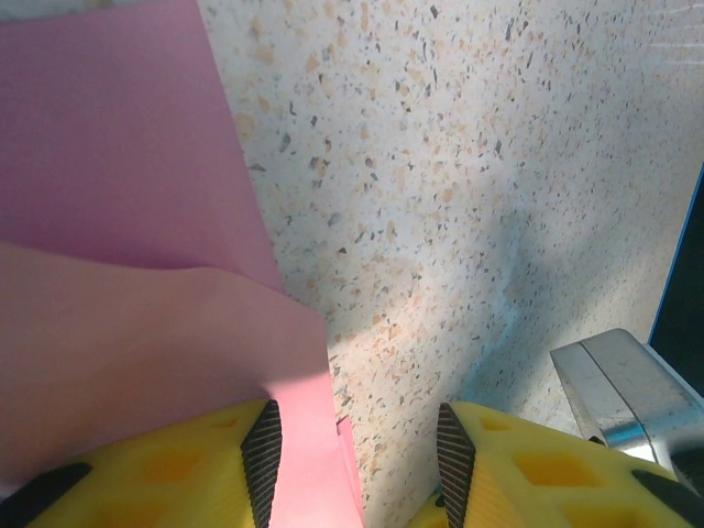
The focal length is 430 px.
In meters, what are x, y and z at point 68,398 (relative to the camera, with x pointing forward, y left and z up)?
(0.064, 0.043, -0.021)

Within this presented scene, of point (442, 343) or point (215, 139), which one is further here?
point (442, 343)

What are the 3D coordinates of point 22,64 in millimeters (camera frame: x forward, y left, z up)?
(51, 39, 24)

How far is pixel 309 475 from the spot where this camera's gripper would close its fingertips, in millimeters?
31

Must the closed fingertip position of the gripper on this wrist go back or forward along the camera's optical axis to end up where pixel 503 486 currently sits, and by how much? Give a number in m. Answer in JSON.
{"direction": "back", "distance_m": 0.036}

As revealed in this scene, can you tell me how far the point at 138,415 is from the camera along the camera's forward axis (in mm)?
73

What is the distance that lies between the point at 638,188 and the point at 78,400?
0.301 metres

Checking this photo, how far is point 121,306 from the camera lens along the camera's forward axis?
0.217 ft

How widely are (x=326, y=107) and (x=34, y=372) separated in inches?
2.56

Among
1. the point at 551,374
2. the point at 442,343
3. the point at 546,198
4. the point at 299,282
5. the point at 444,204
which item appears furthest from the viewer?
the point at 551,374

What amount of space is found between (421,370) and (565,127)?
10.8 cm

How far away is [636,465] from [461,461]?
0.086 ft

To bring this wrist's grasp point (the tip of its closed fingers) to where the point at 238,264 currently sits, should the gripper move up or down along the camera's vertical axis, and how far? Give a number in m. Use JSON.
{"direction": "up", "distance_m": 0.034}

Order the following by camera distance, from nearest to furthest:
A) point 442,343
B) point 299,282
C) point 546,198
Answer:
point 299,282 → point 442,343 → point 546,198

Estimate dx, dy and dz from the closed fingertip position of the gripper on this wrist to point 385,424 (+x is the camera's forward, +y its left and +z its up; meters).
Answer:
(0.037, -0.009, -0.015)

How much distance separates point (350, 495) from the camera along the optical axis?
0.418ft

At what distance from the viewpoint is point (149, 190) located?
2.54 inches

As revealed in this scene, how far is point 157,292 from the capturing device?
7.0 cm

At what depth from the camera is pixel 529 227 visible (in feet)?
0.540

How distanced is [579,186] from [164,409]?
186 mm

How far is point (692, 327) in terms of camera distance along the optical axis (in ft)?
1.602

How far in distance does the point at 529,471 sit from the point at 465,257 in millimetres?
78

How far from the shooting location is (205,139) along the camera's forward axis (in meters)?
0.068

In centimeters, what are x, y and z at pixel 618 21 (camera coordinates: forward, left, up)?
(17.0, -10.7, 9.7)

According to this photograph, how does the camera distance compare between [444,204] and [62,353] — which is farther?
[444,204]

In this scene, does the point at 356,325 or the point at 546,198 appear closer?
the point at 356,325

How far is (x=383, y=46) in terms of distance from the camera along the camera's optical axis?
0.291ft
